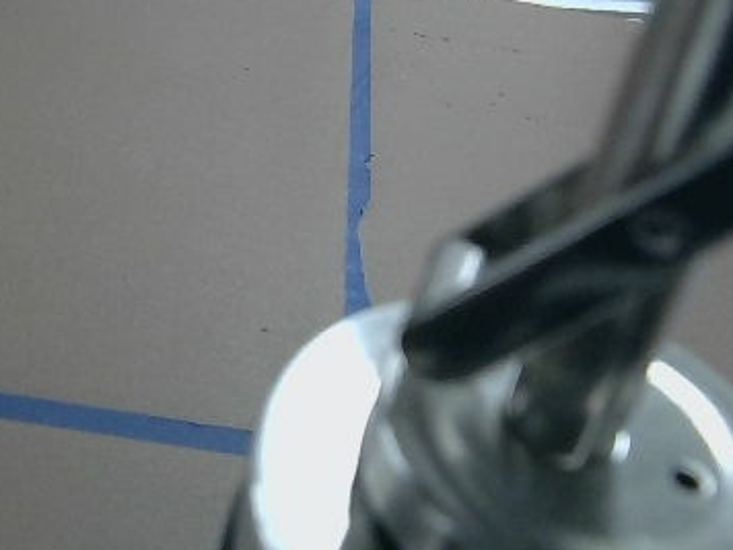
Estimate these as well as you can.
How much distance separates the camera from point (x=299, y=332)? 13.2 inches
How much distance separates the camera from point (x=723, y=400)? 4.7 inches
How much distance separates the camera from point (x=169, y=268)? 13.7 inches
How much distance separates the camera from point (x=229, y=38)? 19.9 inches
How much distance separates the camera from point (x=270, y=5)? 21.6 inches
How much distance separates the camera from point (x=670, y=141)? 3.5 inches
